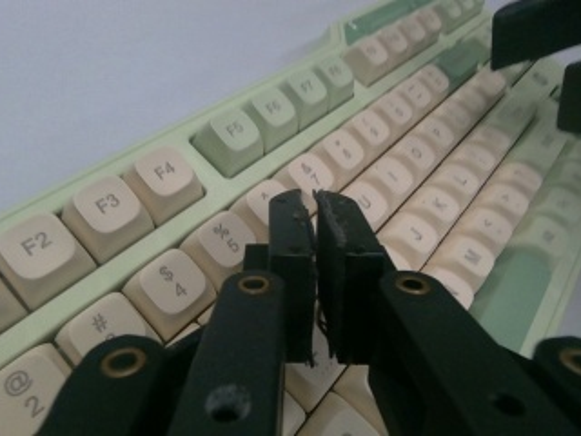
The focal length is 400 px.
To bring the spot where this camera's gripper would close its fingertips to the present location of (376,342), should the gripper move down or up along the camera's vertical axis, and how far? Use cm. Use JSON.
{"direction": "down", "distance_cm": 2.1}

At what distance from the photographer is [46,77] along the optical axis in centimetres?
16.9

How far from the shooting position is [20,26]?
18.2cm

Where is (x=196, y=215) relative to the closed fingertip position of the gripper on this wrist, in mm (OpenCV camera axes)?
(-31, -3, 4)

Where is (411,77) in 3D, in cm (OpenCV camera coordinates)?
(5.3, -6.2, 17.6)

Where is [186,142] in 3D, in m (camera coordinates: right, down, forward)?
(-0.034, -0.025, 0.127)

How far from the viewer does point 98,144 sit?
157mm

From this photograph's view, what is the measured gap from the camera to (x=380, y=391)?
7.4 cm

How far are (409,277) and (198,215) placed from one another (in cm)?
6.6

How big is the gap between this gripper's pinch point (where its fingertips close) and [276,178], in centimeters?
2.0

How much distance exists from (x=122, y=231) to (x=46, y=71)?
0.119 meters

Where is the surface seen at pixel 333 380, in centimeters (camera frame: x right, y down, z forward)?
(1.1, 4.1, 10.1)

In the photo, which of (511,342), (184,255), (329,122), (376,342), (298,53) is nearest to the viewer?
(376,342)

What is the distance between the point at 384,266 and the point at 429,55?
0.163 m

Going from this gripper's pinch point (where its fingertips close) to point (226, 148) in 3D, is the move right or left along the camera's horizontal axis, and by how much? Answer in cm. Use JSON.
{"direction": "left", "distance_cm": 2.4}

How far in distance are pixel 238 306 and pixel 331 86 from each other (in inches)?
4.54

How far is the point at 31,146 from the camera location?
5.81 inches

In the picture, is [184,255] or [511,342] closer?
[184,255]

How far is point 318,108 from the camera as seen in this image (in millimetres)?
150

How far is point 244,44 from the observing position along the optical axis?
22.0 centimetres

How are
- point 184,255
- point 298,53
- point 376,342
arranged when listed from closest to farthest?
point 376,342 < point 184,255 < point 298,53

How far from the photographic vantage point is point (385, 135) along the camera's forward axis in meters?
0.152

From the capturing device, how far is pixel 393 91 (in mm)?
169

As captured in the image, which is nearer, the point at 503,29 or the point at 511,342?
the point at 511,342

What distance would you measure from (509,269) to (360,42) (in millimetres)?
110

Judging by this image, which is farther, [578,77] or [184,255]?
[578,77]
